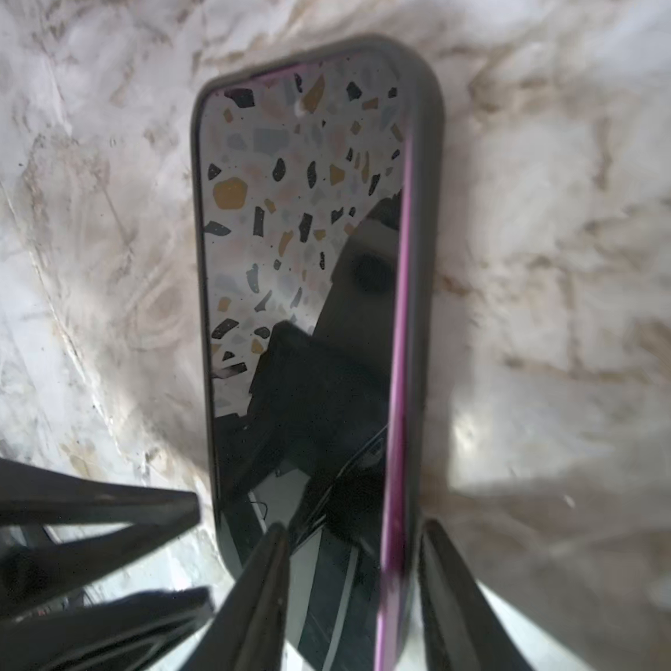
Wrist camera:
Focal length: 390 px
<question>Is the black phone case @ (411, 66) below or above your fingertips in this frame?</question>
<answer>Above</answer>
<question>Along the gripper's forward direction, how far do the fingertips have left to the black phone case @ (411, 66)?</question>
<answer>Roughly 2.4 cm</answer>
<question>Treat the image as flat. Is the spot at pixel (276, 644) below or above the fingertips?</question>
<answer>Below</answer>
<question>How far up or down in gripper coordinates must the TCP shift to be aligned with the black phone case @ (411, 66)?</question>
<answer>Up by 9.4 cm</answer>
